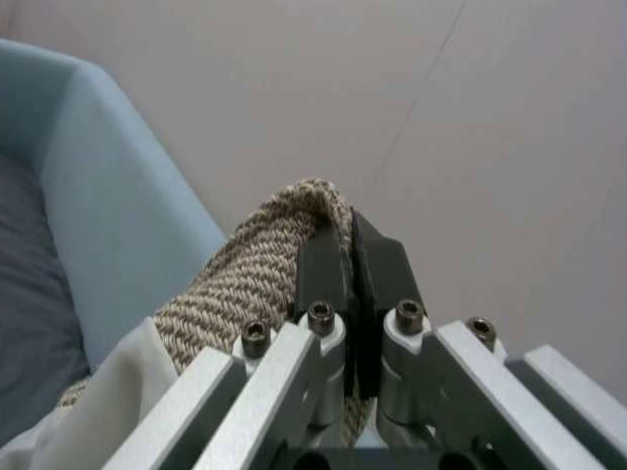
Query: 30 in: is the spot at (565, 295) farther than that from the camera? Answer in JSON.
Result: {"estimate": false}
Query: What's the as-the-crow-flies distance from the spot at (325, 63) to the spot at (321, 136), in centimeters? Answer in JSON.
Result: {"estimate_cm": 13.1}
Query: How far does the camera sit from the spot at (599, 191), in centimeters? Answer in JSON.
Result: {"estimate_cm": 47.2}
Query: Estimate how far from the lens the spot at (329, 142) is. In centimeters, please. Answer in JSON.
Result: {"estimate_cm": 71.8}
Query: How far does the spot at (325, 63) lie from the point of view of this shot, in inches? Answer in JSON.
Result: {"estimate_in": 29.5}
